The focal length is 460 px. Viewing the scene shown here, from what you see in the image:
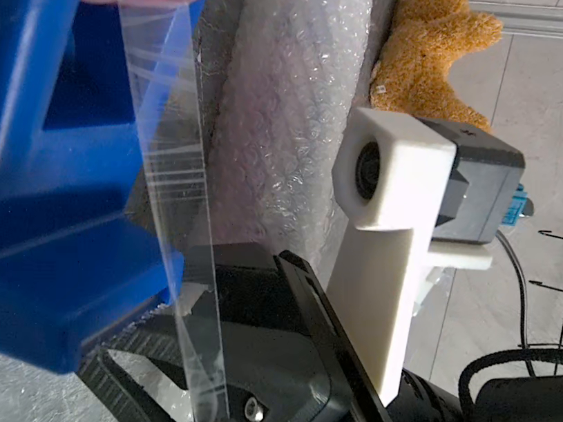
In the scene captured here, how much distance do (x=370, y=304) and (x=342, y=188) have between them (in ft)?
0.131

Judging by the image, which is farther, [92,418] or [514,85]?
[514,85]

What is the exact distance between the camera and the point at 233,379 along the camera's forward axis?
0.138 metres

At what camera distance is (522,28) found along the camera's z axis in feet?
3.047

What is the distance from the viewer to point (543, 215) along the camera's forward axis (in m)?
0.929

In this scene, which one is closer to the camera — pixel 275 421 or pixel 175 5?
pixel 175 5

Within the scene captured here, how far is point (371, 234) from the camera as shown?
170 mm

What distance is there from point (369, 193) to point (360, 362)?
0.059m

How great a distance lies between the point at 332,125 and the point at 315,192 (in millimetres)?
36

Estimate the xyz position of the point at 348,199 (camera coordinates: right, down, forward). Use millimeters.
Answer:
(21, -4, 160)

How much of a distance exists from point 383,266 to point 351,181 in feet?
0.095

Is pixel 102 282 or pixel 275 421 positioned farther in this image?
pixel 275 421

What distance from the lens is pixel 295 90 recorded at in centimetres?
24.6

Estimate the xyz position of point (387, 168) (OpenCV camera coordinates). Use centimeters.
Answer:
(2.9, -1.2, 14.1)

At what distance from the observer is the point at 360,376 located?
0.541 feet

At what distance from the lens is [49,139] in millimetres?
86

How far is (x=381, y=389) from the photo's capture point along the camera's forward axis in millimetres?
164
